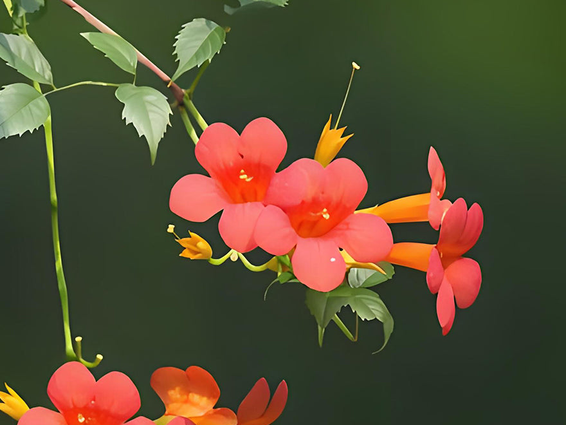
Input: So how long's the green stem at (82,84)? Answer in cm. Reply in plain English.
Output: Roughly 4 centimetres at its longest.
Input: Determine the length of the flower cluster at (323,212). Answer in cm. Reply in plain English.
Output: 15 centimetres, roughly.
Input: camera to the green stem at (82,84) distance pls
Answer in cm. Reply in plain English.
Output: It's roughly 63 centimetres from the lens.
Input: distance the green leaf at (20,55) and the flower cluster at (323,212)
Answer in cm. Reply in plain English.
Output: 17 centimetres
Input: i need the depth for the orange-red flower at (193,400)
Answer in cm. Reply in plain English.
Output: Looks like 63 centimetres.
